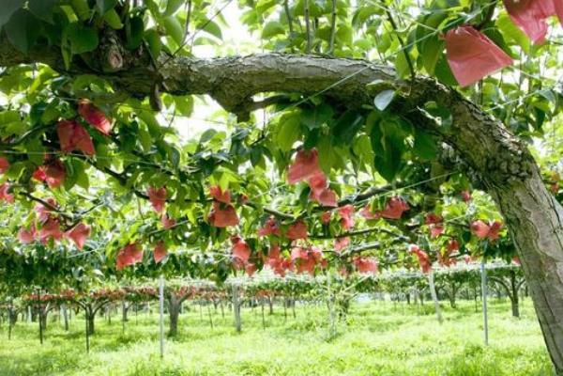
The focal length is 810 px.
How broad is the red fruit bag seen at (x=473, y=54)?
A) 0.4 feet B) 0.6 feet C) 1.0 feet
A

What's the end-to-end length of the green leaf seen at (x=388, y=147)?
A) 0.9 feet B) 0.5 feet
B

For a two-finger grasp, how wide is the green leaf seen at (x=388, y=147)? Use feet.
0.2 feet

